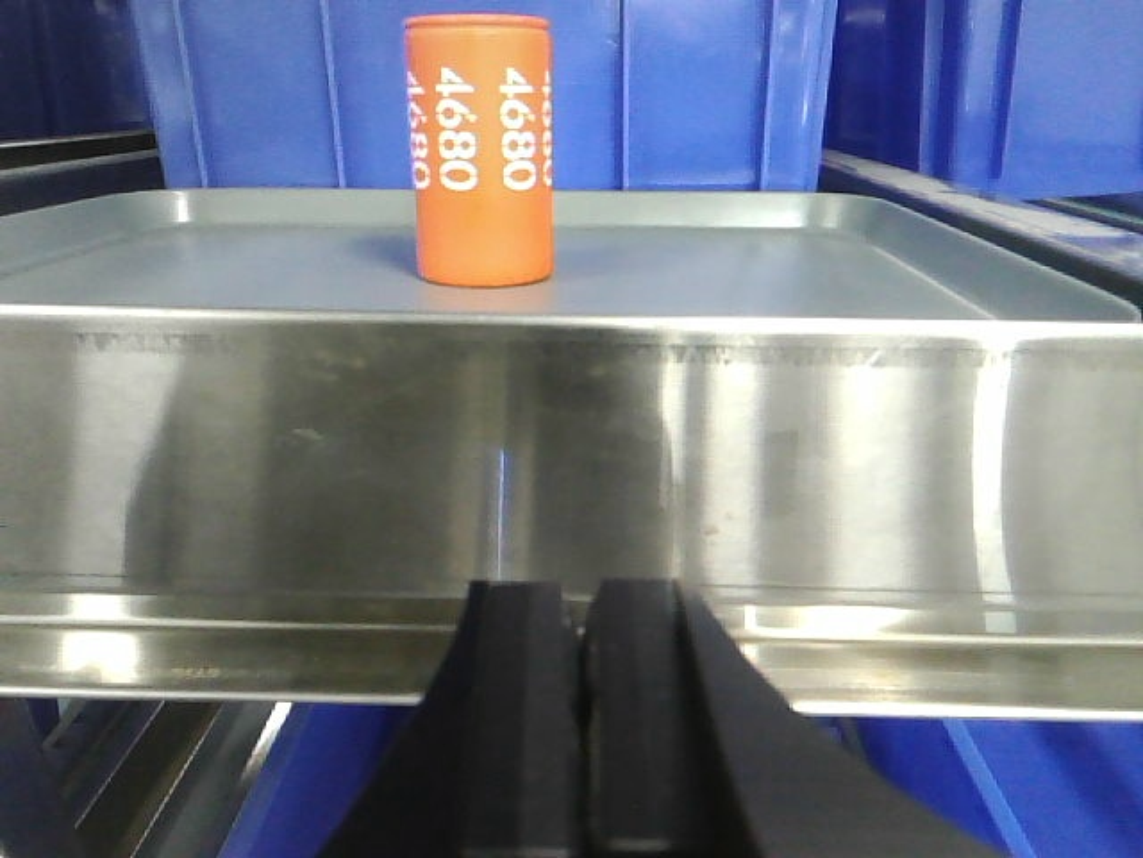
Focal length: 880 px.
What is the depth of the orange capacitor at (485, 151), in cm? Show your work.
Actual span: about 4.4 cm
Opposite edges: (411, 151), (550, 151)
Span in pixels = 550 - 411 = 139 px
Distance = focal length * actual span / span in pixels = 880 * 4.4 / 139 = 27.9 cm
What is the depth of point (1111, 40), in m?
0.527
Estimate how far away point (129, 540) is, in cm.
21.0
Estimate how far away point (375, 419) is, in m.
0.201
